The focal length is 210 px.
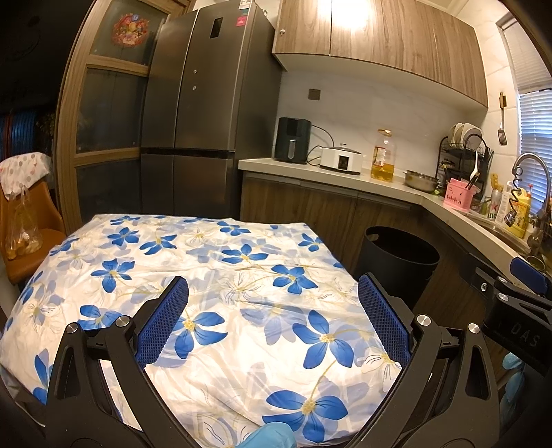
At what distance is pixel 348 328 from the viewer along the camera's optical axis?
291mm

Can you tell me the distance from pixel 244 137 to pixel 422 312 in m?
1.20

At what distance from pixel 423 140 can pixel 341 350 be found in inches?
63.17

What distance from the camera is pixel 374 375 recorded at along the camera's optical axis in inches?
8.16

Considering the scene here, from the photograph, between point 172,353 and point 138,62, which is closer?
point 172,353

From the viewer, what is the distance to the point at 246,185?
44.54 inches

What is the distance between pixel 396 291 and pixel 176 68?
142.8cm

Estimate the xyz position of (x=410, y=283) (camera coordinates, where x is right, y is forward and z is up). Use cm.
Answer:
(30.4, 37.8, -14.3)

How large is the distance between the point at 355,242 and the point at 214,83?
3.592ft

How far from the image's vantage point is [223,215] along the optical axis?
3.547ft

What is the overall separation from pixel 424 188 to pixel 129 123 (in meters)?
2.02

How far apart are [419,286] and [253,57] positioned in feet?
4.07

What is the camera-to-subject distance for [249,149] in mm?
1179

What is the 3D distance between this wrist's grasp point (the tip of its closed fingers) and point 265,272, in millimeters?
288

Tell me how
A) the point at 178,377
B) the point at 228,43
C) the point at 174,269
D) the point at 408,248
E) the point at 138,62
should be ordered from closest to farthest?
the point at 178,377, the point at 174,269, the point at 408,248, the point at 228,43, the point at 138,62

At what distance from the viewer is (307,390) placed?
0.643 feet

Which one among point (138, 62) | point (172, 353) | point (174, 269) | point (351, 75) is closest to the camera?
point (172, 353)

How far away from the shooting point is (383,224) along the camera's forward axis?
3.177 ft

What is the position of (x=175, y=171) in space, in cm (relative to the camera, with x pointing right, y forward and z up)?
(-56.2, 108.7, 27.3)

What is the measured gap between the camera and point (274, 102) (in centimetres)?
136.3

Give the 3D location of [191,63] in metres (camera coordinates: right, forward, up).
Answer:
(-0.456, 0.861, 0.863)

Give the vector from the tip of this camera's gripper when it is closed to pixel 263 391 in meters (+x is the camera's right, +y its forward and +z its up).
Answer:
(-0.012, 0.059, -0.172)

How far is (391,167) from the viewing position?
1169 mm

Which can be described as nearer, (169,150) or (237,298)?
(237,298)

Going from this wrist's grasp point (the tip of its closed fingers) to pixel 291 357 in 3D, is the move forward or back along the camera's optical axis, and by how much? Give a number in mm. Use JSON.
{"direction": "forward", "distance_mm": 112}

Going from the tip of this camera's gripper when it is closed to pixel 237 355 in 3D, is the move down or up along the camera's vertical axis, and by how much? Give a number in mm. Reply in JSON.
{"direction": "down", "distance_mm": 143}

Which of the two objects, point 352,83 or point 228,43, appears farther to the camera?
point 352,83
